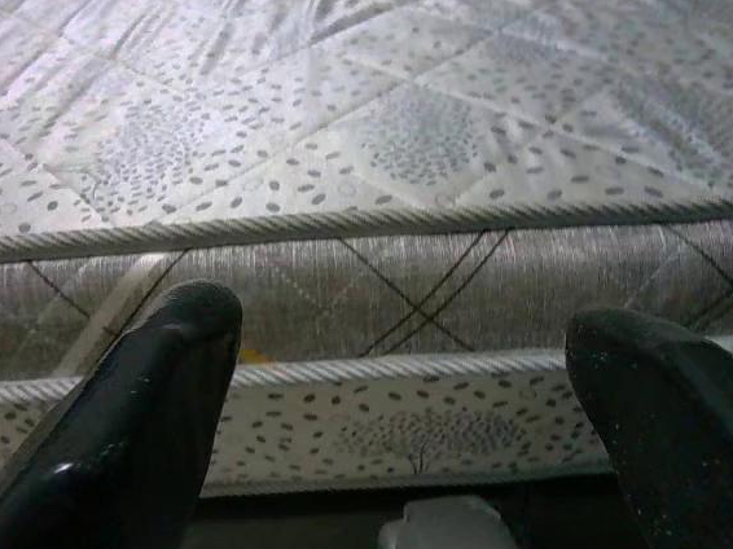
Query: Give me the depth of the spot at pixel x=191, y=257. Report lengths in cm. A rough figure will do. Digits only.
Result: 24
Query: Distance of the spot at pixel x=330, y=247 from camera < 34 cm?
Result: Yes.
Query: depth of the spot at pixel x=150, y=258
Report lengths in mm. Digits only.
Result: 243
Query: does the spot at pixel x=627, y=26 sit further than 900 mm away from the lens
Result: No.
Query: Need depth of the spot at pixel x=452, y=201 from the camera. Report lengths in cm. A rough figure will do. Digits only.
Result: 25
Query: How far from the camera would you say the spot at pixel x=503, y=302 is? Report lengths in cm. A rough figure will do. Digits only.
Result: 24
